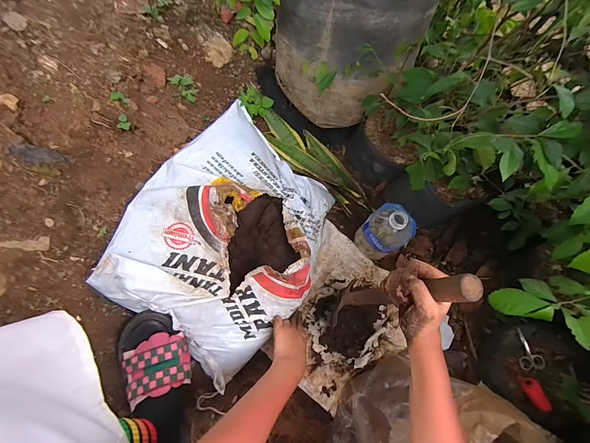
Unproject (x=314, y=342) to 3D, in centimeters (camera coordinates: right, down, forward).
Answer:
(4.2, 26.0, 61.7)

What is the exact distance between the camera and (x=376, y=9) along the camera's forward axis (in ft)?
1.578

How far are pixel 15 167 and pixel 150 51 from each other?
35.5 centimetres

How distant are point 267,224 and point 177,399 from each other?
38.1 centimetres

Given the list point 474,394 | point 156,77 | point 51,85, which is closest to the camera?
point 474,394

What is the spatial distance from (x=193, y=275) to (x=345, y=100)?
48.4cm

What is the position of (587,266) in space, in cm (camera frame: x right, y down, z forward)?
(28.6, 4.4, 28.1)

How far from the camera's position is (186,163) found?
58.3 cm

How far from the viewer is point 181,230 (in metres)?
0.555

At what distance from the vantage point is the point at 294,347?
0.514 meters

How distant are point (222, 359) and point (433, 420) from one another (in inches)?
14.86

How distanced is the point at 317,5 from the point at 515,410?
2.263 ft

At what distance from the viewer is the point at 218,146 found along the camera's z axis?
0.609 metres

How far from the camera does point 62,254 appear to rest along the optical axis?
521mm

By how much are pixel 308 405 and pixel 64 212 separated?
1.904 feet

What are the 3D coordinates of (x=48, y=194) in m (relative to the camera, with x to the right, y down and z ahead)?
(-0.425, -0.047, 0.495)

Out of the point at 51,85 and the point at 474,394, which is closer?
the point at 474,394

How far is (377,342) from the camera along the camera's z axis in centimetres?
60.6

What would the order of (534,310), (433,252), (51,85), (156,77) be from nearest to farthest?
1. (534,310)
2. (51,85)
3. (156,77)
4. (433,252)

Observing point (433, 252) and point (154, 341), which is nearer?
point (154, 341)

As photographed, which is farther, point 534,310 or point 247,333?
point 247,333

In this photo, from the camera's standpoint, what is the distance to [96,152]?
528 mm

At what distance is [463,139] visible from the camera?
0.378 meters
